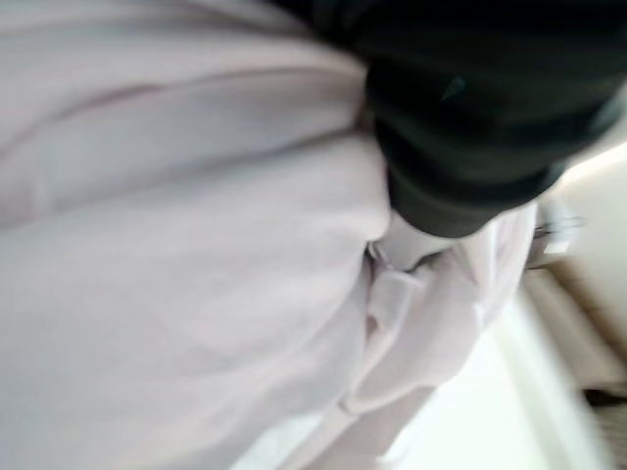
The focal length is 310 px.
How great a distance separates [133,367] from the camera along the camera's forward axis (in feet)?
0.208

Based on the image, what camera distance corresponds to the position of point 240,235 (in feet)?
0.224

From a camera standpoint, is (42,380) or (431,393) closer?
(42,380)

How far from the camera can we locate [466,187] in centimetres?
6.4

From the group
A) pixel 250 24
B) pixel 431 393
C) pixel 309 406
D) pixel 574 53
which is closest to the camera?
pixel 574 53

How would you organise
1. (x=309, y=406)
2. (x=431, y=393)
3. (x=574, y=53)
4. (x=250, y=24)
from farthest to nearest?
(x=431, y=393) > (x=309, y=406) > (x=250, y=24) > (x=574, y=53)

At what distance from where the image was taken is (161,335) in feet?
0.217

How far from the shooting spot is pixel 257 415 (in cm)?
7.9

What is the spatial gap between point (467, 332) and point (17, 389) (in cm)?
10.8

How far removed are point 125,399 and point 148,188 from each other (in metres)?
0.043

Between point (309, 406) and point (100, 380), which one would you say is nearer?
point (100, 380)

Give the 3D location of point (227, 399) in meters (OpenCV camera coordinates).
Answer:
(-0.022, 0.036, 0.074)

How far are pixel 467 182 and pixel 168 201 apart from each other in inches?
2.40

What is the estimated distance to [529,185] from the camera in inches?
2.46

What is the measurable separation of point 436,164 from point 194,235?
0.174ft

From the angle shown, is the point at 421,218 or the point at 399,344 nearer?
the point at 421,218

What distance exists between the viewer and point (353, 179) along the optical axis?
0.244 feet

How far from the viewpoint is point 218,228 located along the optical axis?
2.59 inches

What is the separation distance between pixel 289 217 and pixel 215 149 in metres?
0.021

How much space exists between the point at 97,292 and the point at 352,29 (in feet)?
0.237

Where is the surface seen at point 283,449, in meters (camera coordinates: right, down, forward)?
(-0.010, 0.054, 0.082)

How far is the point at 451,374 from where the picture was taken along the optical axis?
0.100 meters

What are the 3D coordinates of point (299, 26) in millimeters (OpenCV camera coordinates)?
(-5, -47, 64)
